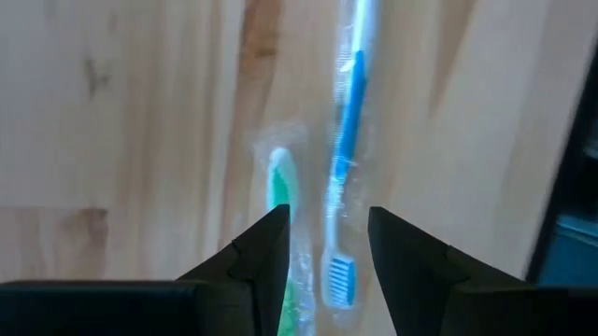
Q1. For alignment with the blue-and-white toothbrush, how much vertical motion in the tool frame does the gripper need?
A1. Looks like 0.055 metres down.

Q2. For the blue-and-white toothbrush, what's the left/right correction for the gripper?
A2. That's 0.012 metres to the right.

